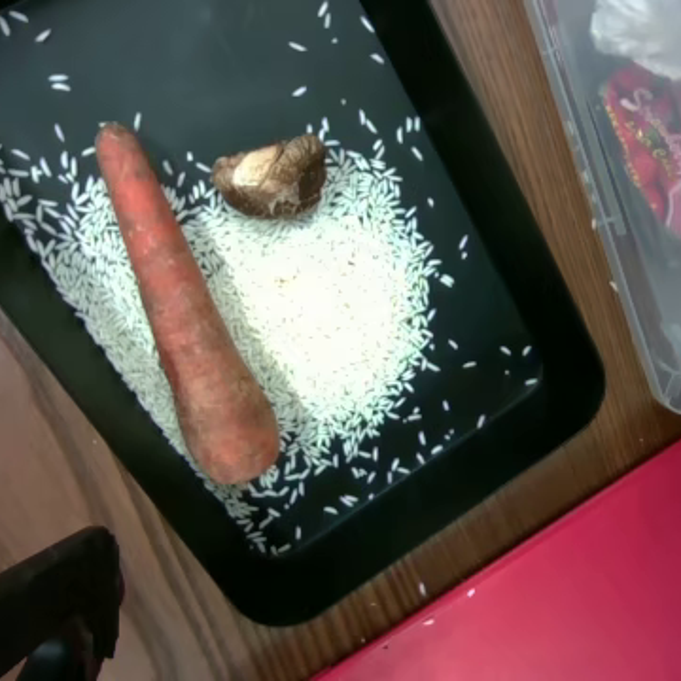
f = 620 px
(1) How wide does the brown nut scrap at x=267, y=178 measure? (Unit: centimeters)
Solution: 2.6
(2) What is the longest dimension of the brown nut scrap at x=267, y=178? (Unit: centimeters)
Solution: 3.9
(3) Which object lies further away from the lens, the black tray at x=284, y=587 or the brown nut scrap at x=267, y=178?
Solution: black tray
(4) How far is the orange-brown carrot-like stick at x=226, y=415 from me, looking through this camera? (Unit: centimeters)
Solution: 22.8
